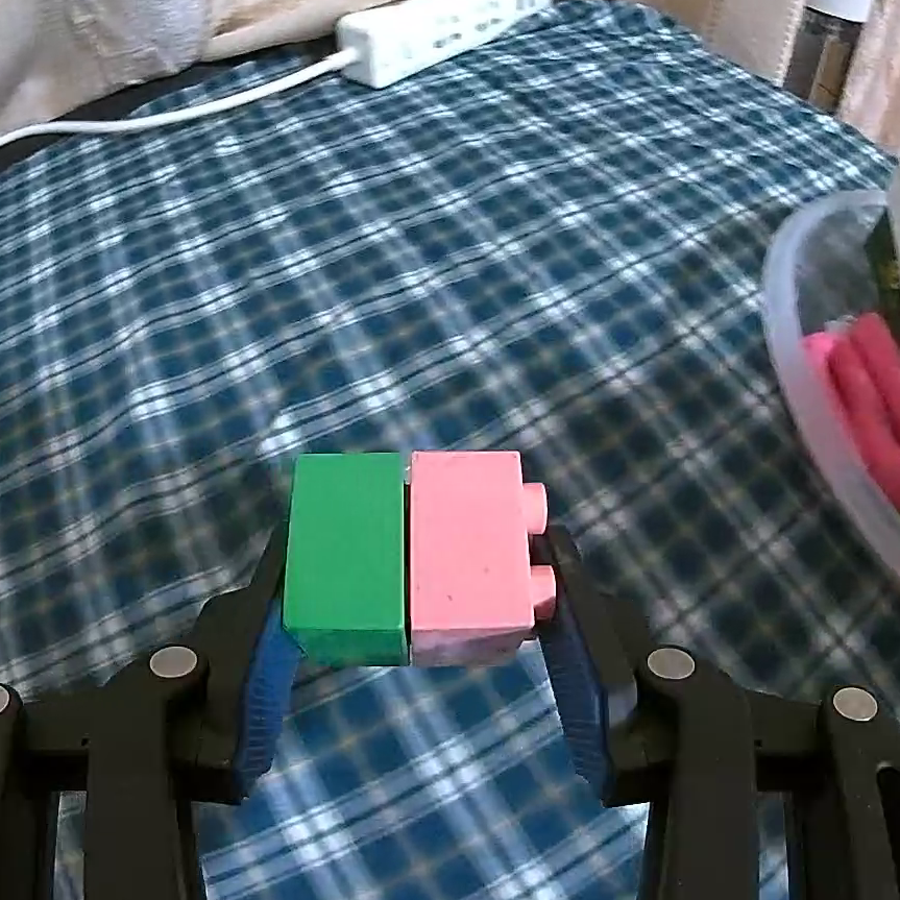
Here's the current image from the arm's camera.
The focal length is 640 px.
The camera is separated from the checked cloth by 23.8 centimetres.
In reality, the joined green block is 1.9 centimetres wide.
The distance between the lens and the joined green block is 9.7 centimetres.
